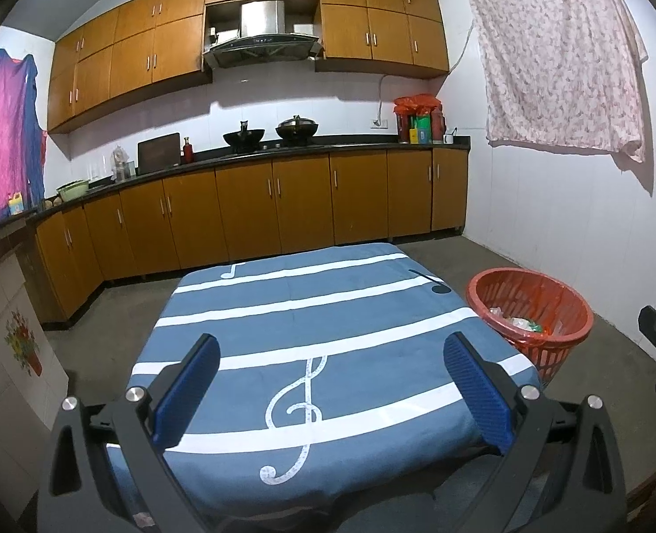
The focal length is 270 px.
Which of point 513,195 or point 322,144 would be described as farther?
point 322,144

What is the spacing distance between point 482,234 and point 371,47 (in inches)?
67.95

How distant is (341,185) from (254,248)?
731mm

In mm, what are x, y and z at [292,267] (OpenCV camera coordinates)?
(-82, 2, 621)

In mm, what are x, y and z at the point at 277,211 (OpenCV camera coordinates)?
(-332, -366, 1757)

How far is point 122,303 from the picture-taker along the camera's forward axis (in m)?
1.46

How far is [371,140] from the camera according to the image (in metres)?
2.20

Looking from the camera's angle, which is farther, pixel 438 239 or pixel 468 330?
pixel 438 239

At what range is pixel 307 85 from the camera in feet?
6.30

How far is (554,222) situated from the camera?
1187 millimetres

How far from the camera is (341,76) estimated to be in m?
1.94

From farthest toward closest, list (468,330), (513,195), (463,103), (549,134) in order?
(463,103) → (513,195) → (549,134) → (468,330)

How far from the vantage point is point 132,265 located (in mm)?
1638

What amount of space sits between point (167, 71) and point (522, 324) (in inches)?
91.80

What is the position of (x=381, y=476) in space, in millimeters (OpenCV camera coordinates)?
(51, 206, 203)

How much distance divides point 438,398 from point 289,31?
2581mm

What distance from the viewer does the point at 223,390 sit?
29.2 cm

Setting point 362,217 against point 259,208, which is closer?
point 259,208

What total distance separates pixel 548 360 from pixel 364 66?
232.5cm

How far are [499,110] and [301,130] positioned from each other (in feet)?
4.67

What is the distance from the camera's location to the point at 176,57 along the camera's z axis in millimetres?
1290

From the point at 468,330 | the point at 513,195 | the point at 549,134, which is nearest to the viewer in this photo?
the point at 468,330

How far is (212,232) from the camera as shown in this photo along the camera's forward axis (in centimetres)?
170.9
